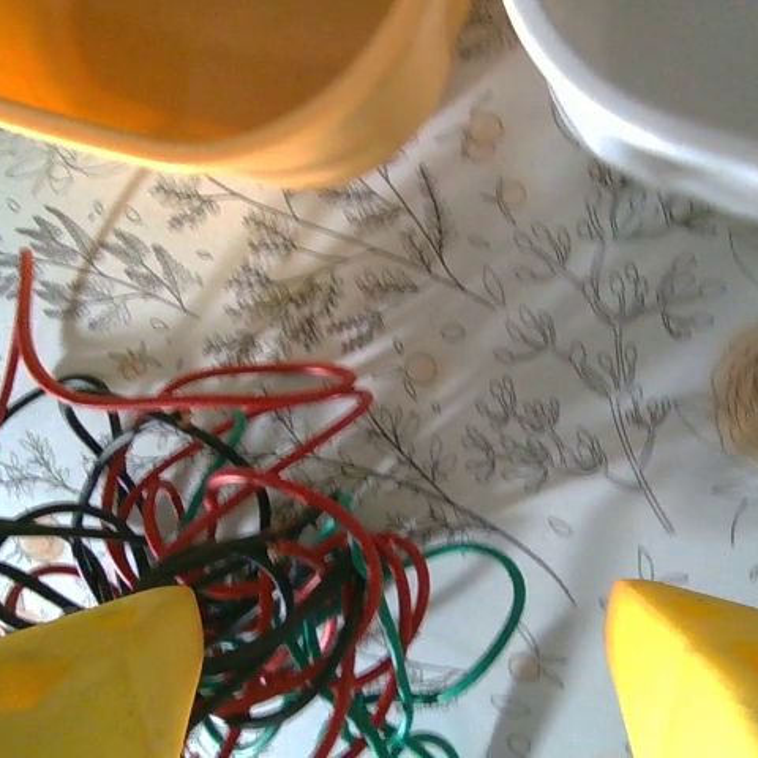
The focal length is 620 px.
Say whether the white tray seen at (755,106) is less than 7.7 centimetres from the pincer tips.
No.
